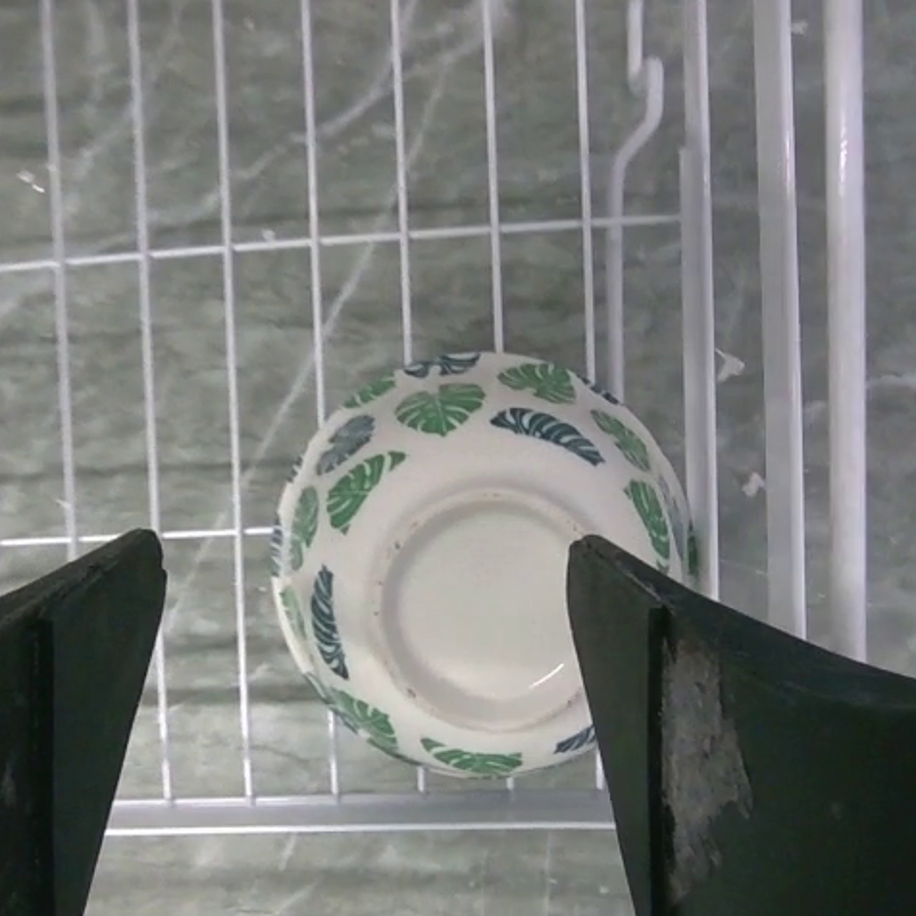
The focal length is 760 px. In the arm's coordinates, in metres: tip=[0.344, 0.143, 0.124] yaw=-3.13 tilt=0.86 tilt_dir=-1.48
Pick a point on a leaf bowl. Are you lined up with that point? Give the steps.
Leaf bowl: at (432, 508)
Where the gripper would land if lowered straight down: (388, 528)
Error right in the image ≈ 0.010 m
Error up in the image ≈ 0.005 m
Image right, in the arm's axes = (cos(yaw), sin(yaw)) = (cos(-3.13), sin(-3.13)) = (-1.000, -0.012)
Image up, in the arm's axes = (-sin(yaw), cos(yaw)) = (0.012, -1.000)
Move = error right × image right + error up × image up = 0.010 × (-1.000, -0.012) + 0.005 × (0.012, -1.000) = (-0.010, -0.005) m
New position = tip + move = (0.344, 0.143) + (-0.010, -0.005) = (0.334, 0.138) m
Length of the move = √((-0.010)² + (-0.005)²) = 0.011 m
Lined up (within 0.02 m)? 0.011 < 0.02, so yes
